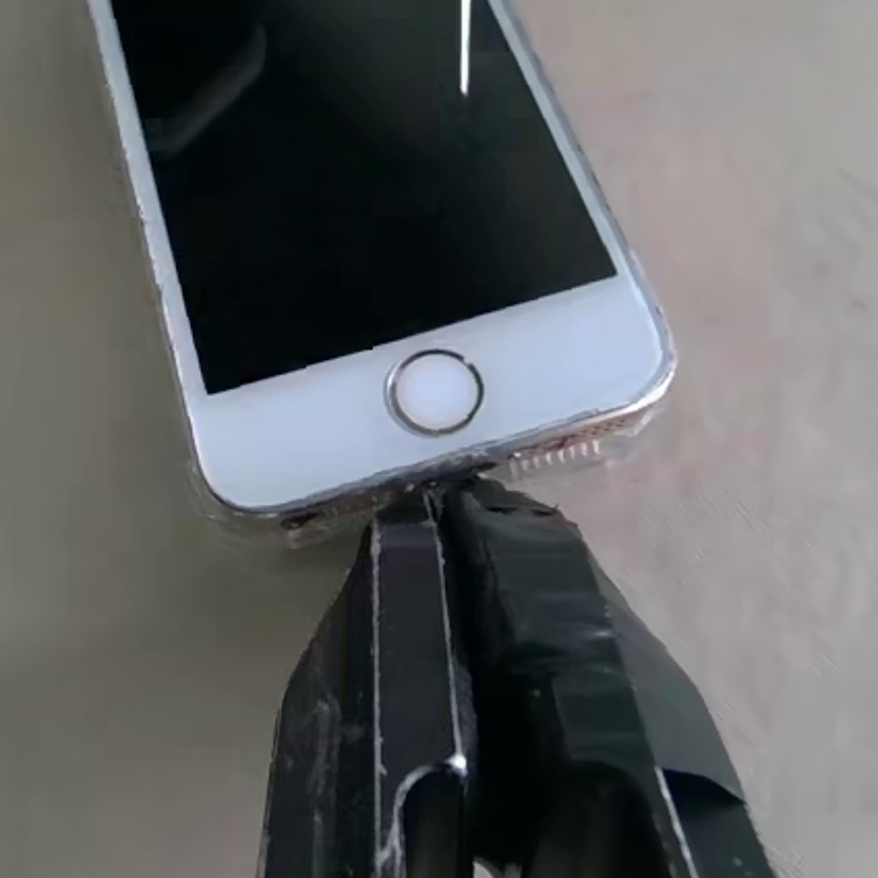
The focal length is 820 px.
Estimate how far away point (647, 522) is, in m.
0.11
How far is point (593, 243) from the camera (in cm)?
9.9
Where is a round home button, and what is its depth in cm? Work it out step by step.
Position in the image: (437, 394)
Edges: (386, 393), (483, 393)
Apparent span = 483 - 386 = 97 px
Real span ≈ 1.1 cm
Depth = focal length * real span / apparent span = 820 * 1.1 / 97 = 9.3 cm
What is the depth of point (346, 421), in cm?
9.4
